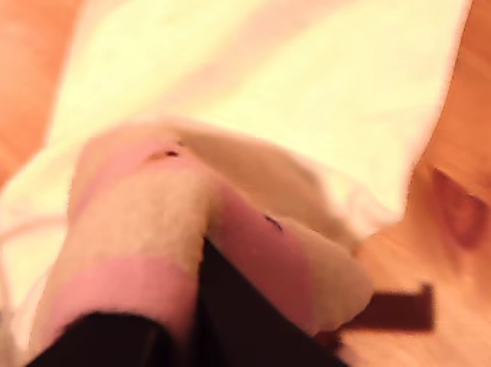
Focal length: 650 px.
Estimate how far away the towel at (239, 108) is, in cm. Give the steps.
Actual size ≈ 19.9 cm
Edge pixels: (70, 46), (410, 171)
Size in the image = √((410 - 70)² + (171 - 46)²) = 362 px
Depth = focal length × actual size / size in the image = 650 × 19.9 / 362 = 35.7 cm
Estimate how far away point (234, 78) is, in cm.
35.7
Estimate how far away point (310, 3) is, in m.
0.362
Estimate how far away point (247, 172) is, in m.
0.331
